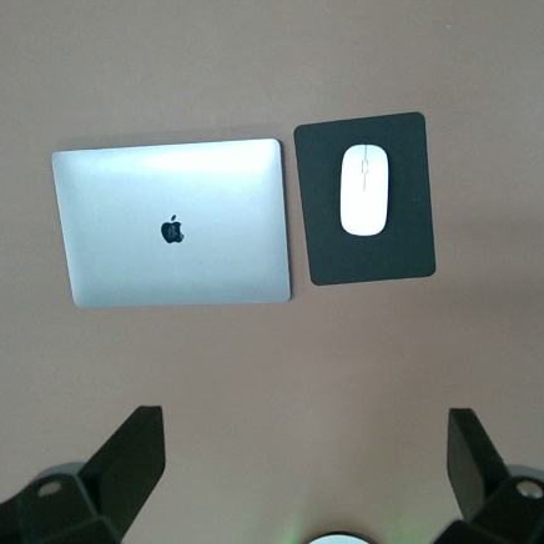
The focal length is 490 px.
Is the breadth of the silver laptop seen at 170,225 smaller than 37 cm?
Yes.

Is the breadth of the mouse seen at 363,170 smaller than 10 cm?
Yes.

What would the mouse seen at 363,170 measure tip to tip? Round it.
11 cm.

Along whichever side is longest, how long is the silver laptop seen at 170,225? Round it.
30 cm.

